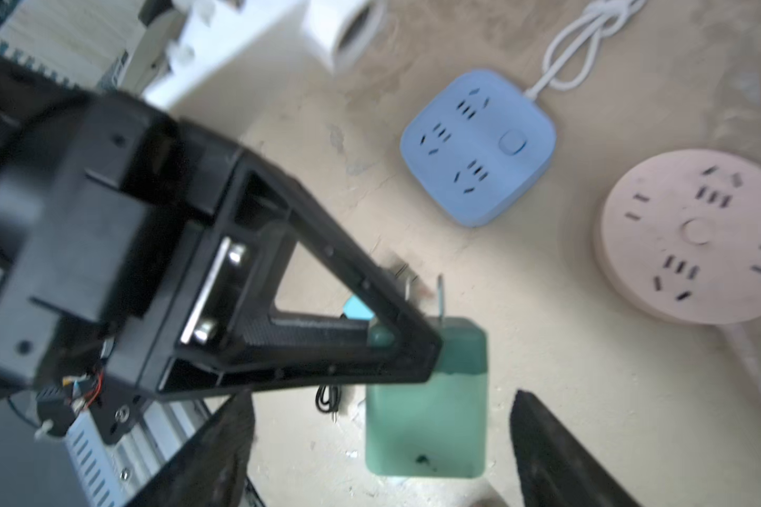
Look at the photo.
How far left/right must the TCP travel to sit in line with the round pink power strip near x=701, y=234? (Unit: inches) Tell me briefly. Close to 7.5 inches to the right.
Relative to the gripper's current aim, how far over and up or down is the blue square power strip near x=478, y=147? (Unit: inches) Tell me briefly. Go 2.8 inches to the right and 0.5 inches up.
Tell me how far into the scene the round pink power strip near x=701, y=234 sits, measured from the camera. (Unit: inches) Tell me briefly. Close to 8.4 inches.
